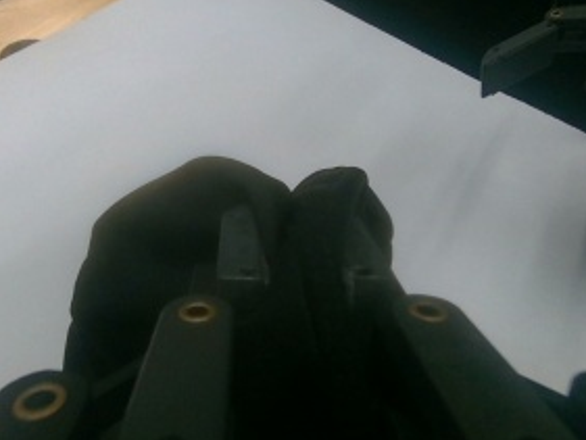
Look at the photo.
please estimate depth for the spot at (x=65, y=117)
(A) 595 mm (B) 314 mm
Answer:
(B) 314 mm
Where along the depth axis is the spot at (x=420, y=207), counting from the camera?
(A) 503 mm (B) 341 mm
Answer:
(B) 341 mm
Of the spot at (x=555, y=403) and the spot at (x=115, y=297), which sits deeper in the scene?
(A) the spot at (x=115, y=297) (B) the spot at (x=555, y=403)
Answer:
(A) the spot at (x=115, y=297)
Along the viewing direction, how far away is the spot at (x=21, y=336)?
(A) 351 mm (B) 146 mm (C) 226 mm
Answer:
(C) 226 mm
Work out how far the spot at (x=399, y=165) is from the camera's viewpoint.
(A) 653 mm (B) 361 mm
Answer:
(B) 361 mm
what depth is the spot at (x=555, y=401) at
(A) 39 mm (B) 68 mm (C) 23 mm (D) 119 mm
Answer:
(B) 68 mm
